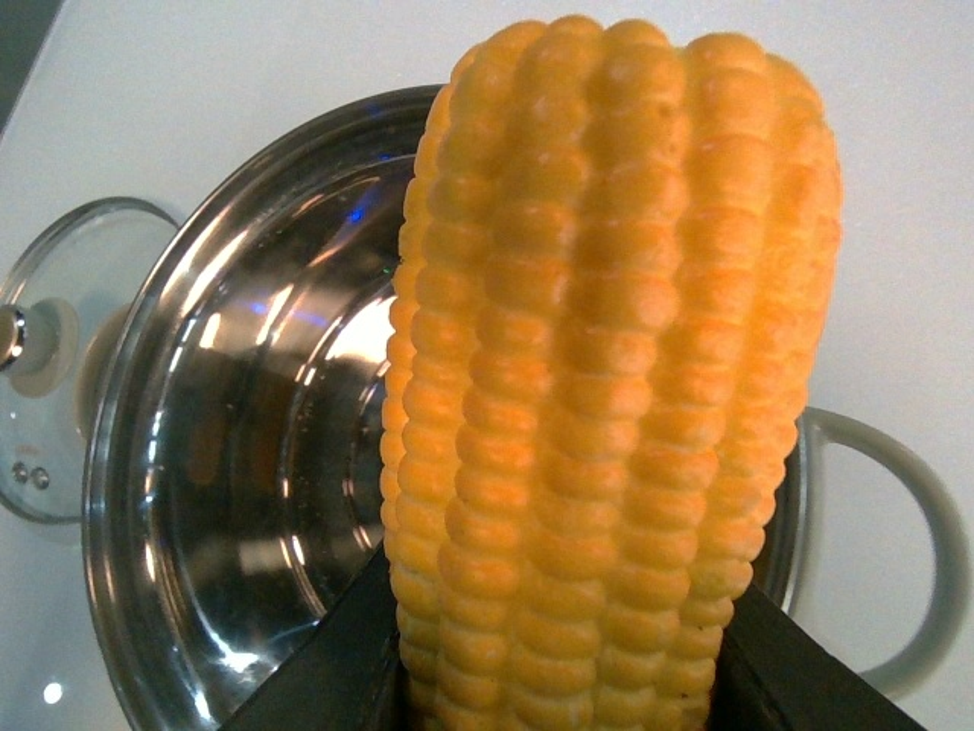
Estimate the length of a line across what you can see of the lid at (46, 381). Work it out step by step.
Real size: about 22.5 cm
Edges: (6, 504), (107, 199)
Apparent size = sqrt((107 - 6)^2 + (504 - 199)^2) = 321 px
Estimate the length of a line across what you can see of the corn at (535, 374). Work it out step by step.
Real size: about 4.4 cm
Edges: (388, 353), (797, 413)
Apparent size = sqrt((797 - 388)^2 + (413 - 353)^2) = 413 px
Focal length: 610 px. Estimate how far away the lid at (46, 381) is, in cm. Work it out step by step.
Depth = focal length * real size / apparent size = 610 * 22.5 / 321 = 42.8 cm
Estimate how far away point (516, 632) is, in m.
0.062
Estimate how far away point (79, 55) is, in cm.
49.4
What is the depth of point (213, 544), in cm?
25.5
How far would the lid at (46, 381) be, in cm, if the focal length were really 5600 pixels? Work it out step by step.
Depth = focal length * real size / apparent size = 5600 * 22.5 / 321 = 392.5 cm
